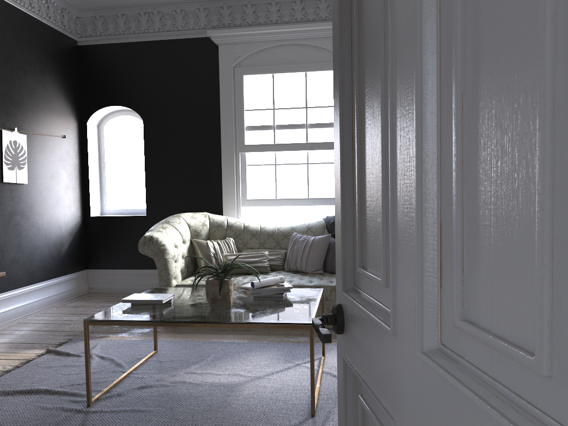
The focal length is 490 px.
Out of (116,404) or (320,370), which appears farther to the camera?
(320,370)

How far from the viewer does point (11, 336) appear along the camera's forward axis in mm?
4780

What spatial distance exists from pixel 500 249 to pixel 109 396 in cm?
322

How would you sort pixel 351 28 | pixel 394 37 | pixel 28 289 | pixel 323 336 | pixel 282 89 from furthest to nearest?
pixel 282 89
pixel 28 289
pixel 351 28
pixel 323 336
pixel 394 37

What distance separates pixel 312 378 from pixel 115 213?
17.0 feet

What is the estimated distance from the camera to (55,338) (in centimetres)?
469

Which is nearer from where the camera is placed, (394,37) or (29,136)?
(394,37)

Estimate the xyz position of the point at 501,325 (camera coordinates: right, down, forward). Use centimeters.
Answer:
(26, 12, 58)

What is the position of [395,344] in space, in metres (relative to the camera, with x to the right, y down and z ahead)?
(0.20, 0.22, 0.88)

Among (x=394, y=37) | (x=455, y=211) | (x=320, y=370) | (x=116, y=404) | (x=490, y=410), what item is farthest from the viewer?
(x=320, y=370)

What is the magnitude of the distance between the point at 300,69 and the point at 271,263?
2.55 m

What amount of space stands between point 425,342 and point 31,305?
234 inches

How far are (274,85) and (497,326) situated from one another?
6.14 metres

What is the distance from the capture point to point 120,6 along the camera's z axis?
6595 millimetres

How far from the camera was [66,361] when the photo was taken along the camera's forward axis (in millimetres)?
3992

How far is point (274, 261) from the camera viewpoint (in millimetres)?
5688

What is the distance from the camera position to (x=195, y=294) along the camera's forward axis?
150 inches

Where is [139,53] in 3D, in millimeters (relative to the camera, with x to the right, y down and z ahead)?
(-1976, -2316, 6726)

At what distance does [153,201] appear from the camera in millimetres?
6818

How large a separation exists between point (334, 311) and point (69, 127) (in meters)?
6.32

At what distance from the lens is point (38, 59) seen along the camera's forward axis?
598 cm

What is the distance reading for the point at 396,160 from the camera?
85 cm

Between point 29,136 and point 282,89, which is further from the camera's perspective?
point 282,89
